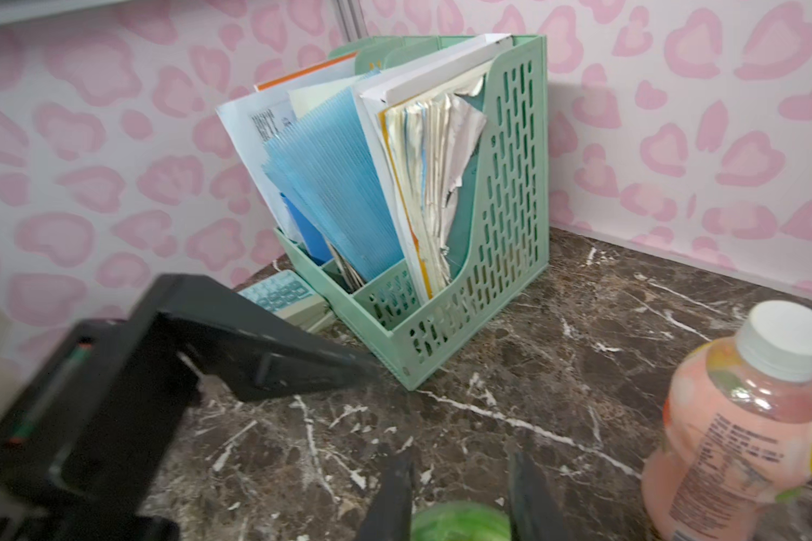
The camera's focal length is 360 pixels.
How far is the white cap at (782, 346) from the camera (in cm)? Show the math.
Real size ~ 3.4 cm
Opposite edges: (768, 375), (803, 305)
Size in the image = sqrt((803 - 768)**2 + (375 - 305)**2) = 78 px
Distance from the camera = focal length * real size / size in the image = 360 * 3.4 / 78 = 15.7 cm
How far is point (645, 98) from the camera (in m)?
0.45
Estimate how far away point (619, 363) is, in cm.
39.4
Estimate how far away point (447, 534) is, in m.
0.07
